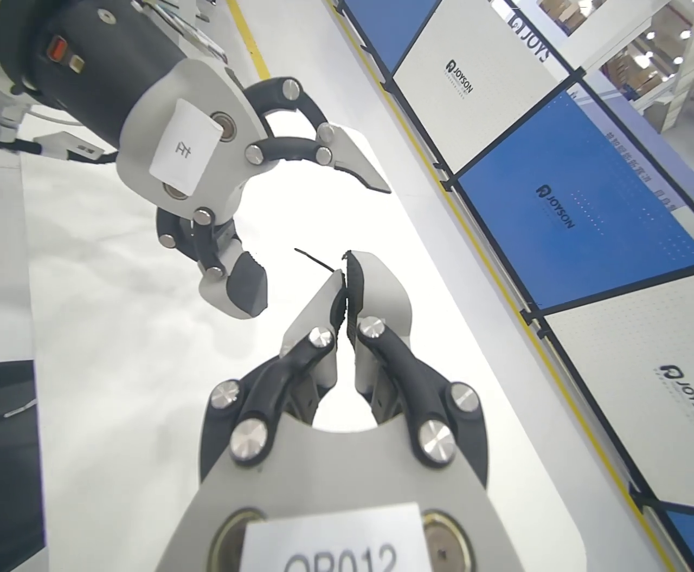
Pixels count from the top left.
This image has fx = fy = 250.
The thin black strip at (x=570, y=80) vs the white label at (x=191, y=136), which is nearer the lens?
white label
